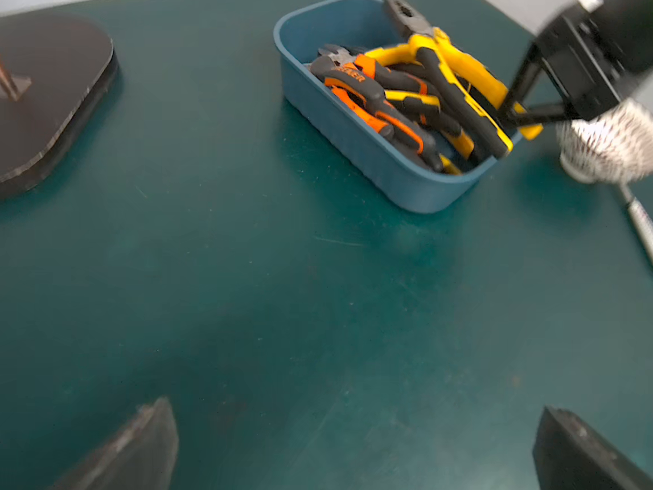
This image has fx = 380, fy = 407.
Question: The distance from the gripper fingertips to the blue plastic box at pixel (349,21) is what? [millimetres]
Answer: ~428 millimetres

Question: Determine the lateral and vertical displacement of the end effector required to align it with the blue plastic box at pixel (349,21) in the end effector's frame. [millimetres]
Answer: 8 millimetres left / 73 millimetres up

